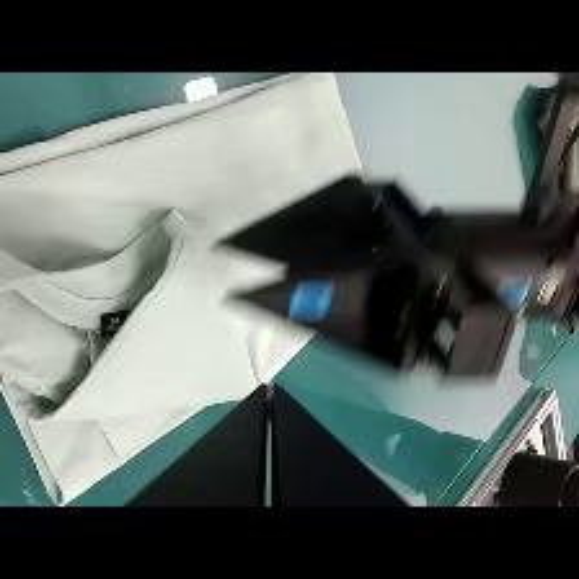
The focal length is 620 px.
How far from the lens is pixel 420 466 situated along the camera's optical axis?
651 millimetres

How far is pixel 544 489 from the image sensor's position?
2.353 ft

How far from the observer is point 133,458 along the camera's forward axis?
41.0cm

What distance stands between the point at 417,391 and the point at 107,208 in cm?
39.8

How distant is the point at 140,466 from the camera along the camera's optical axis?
41.4 centimetres

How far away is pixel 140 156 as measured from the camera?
0.373 m

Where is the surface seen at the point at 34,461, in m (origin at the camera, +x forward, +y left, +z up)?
(0.359, 0.136, -0.094)

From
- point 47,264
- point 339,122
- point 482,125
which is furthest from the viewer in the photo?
point 482,125

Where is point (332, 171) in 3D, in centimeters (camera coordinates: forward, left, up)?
(50.2, -5.0, 10.3)

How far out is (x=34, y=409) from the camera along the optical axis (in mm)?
349

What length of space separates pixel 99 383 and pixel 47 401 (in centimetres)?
3.0

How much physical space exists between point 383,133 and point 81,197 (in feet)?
1.040

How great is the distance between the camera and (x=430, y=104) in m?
0.611

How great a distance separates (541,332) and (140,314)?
0.634 metres

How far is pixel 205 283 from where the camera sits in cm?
41.9

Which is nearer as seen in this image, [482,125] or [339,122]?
[339,122]

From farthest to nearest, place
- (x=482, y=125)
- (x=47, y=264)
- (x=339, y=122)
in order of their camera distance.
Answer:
(x=482, y=125), (x=339, y=122), (x=47, y=264)

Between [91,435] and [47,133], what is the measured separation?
0.593ft

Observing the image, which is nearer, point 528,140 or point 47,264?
point 47,264

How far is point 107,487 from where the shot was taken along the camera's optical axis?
0.398 m

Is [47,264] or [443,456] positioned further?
[443,456]

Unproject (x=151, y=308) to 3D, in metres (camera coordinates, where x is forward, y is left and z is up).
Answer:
(0.386, 0.074, -0.006)

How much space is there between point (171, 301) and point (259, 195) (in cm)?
11.0
